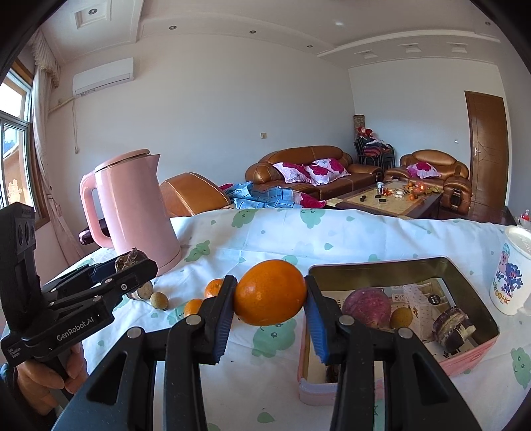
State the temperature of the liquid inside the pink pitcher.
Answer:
Can't tell from the photo
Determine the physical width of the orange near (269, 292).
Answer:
38 millimeters
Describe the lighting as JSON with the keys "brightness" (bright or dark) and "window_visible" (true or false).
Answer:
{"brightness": "bright", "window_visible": true}
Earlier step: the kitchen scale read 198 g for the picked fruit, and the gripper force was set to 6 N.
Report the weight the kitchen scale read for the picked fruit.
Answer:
198 g
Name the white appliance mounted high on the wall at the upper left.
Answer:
An air conditioner
